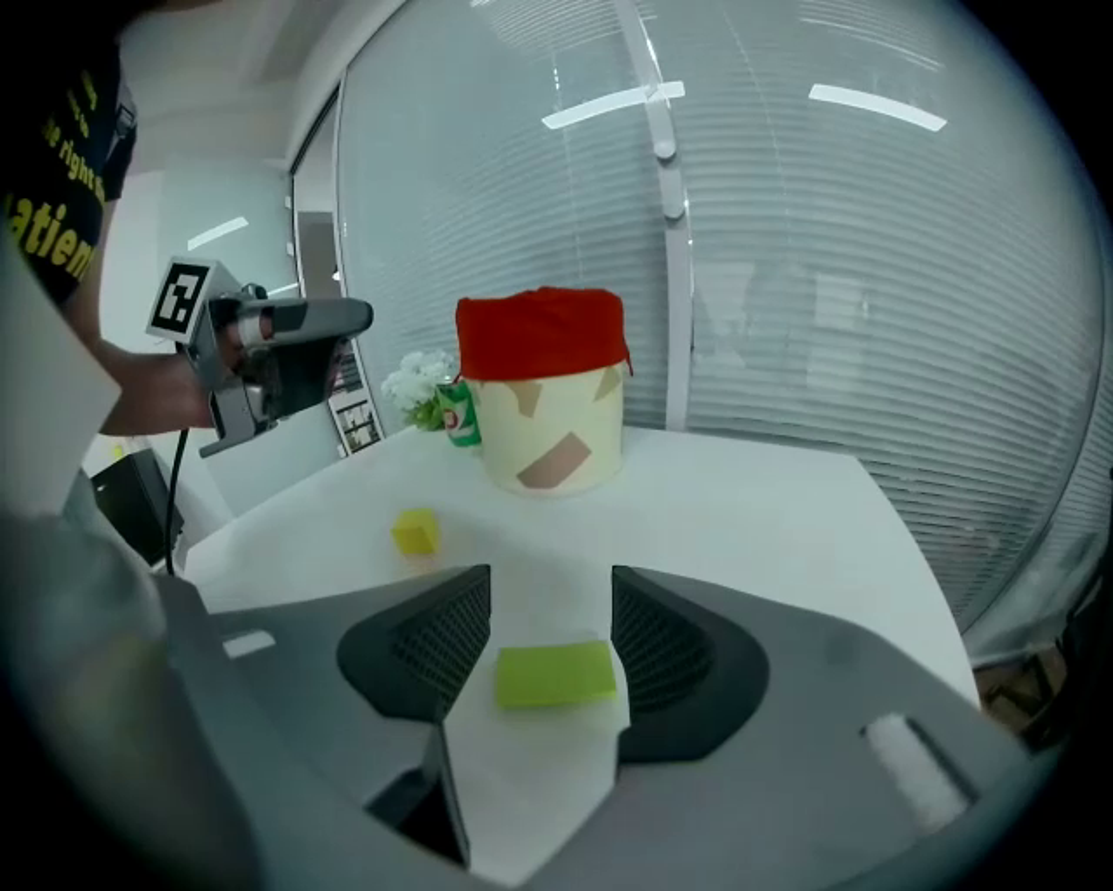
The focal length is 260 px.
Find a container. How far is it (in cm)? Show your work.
Location: (543, 409)
Edges: (535, 288), (560, 494)
Apparent size = √((560 - 535)² + (494 - 288)²) = 208 px
Actual size ≈ 19.2 cm
Depth = focal length · actual size / apparent size = 260 · 19.2 / 208 = 24.0 cm
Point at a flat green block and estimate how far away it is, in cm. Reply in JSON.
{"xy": [555, 676], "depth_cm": 10.5}
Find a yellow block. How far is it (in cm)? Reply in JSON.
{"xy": [414, 535], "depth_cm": 20.1}
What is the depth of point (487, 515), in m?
0.25
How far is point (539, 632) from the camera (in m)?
0.14
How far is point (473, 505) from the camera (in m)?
0.27
